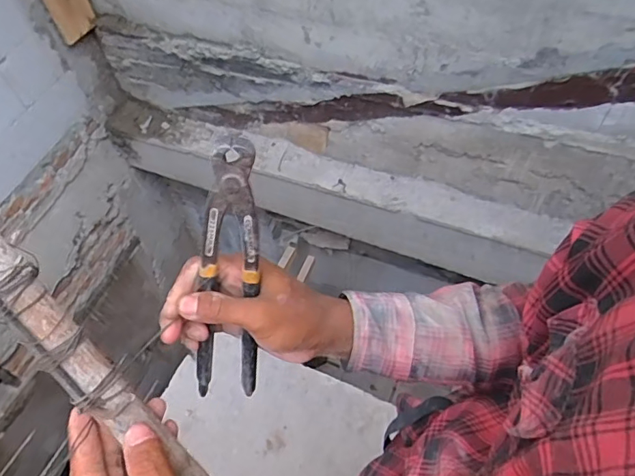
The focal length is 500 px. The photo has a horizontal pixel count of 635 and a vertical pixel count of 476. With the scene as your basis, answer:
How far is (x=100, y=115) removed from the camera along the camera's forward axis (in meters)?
2.489

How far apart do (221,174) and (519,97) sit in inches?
63.18

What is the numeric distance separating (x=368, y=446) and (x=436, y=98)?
1.208 metres

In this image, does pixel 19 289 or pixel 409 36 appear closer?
pixel 19 289

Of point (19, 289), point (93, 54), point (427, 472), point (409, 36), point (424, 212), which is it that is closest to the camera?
point (19, 289)

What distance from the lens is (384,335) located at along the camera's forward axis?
0.393m

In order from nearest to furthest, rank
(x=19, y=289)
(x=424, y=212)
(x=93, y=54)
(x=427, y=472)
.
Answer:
(x=19, y=289) < (x=427, y=472) < (x=424, y=212) < (x=93, y=54)

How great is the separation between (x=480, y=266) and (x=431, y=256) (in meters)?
0.220

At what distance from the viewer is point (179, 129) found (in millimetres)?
2502

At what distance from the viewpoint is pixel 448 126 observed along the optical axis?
1890 mm

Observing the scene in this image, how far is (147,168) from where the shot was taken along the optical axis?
2.790 metres

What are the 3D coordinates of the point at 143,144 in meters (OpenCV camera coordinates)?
(-0.889, -0.479, 2.534)

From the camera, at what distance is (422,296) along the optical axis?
41.8 centimetres

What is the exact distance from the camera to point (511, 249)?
2.033 m

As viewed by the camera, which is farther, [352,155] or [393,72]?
[352,155]

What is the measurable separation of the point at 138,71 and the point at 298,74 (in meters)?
0.861

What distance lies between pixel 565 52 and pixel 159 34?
1.643m

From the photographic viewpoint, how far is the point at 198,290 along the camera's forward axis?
0.359 m

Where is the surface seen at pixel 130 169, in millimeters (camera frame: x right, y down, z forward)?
(-1044, -382, 2769)

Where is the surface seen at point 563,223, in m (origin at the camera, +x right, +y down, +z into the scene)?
(1.009, -0.060, 2.039)

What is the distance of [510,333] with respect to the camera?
0.413 metres

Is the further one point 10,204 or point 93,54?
point 93,54

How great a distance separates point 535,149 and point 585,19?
52.8 centimetres
